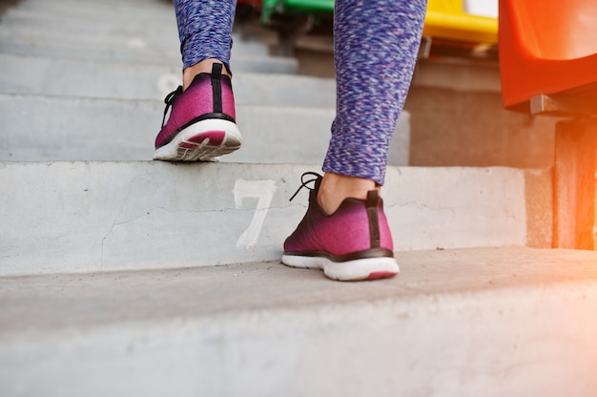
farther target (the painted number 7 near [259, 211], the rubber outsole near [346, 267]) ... the painted number 7
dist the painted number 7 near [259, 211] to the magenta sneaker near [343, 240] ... 25.3 cm
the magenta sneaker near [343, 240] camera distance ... 95.5 cm
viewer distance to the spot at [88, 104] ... 135.7 cm
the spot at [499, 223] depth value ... 132.2 cm
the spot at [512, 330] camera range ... 88.4 cm
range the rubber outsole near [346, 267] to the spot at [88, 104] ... 67.3 cm
